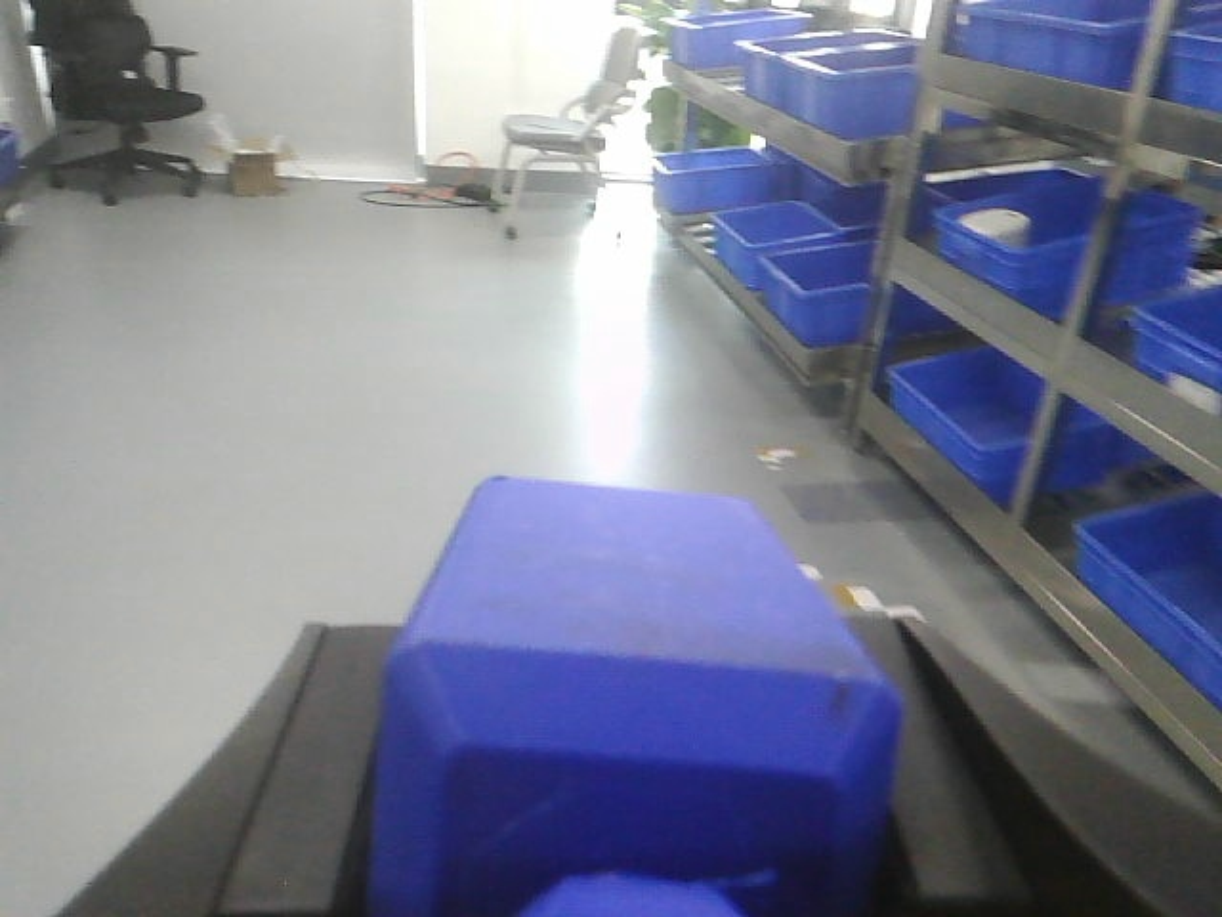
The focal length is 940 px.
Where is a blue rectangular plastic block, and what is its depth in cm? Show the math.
Pixel: (625, 686)
Edges: (384, 698), (896, 698)
Size in the image = 896 - 384 = 512 px
Real size ~ 4.0 cm
Distance from the camera = focal length * real size / size in the image = 940 * 4.0 / 512 = 7.3 cm
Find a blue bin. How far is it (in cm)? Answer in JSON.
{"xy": [833, 295], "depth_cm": 246.6}
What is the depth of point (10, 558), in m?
1.787
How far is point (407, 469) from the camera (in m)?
2.208
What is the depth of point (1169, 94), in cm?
144.9
